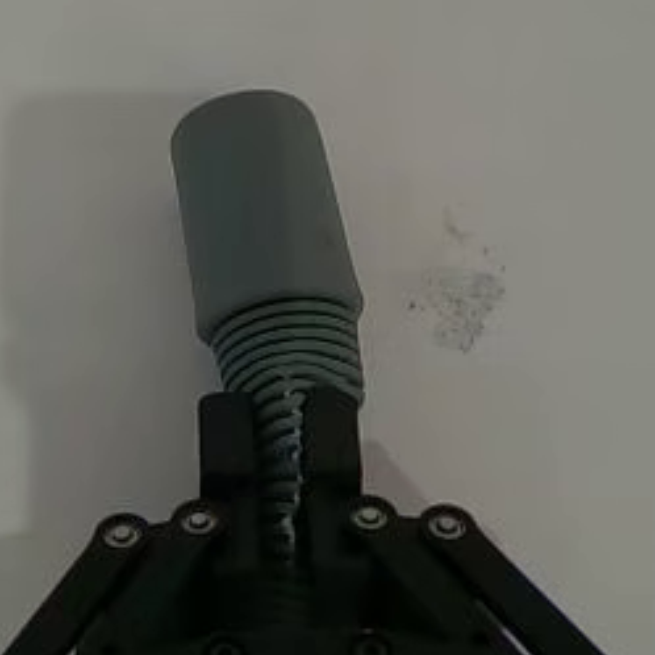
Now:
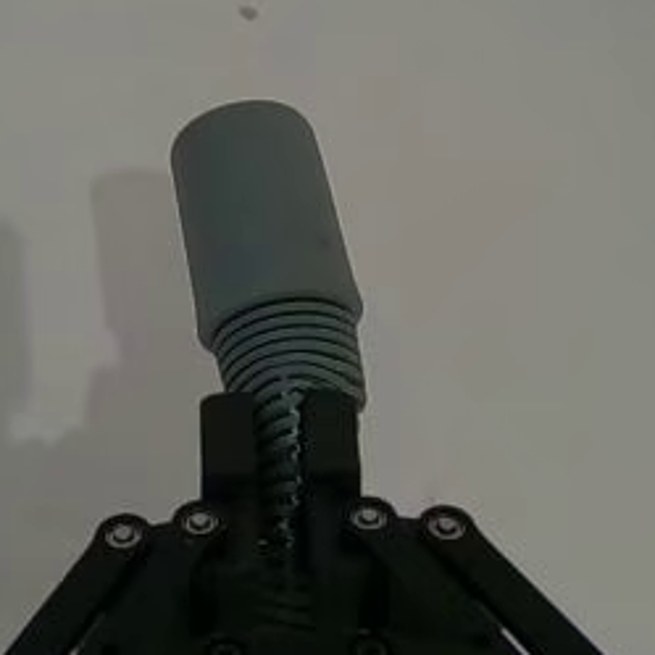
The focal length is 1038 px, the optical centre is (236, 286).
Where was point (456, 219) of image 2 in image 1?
out of view
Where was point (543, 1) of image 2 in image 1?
out of view
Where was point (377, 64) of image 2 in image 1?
out of view
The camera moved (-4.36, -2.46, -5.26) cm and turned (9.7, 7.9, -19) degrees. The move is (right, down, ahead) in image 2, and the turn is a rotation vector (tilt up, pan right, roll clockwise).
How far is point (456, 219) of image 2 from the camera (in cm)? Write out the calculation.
In image 1: out of view, so can't triangulate
Depth ≈ 32.4 cm
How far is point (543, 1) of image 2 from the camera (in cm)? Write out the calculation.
In image 1: out of view, so can't triangulate
Depth ≈ 38.5 cm
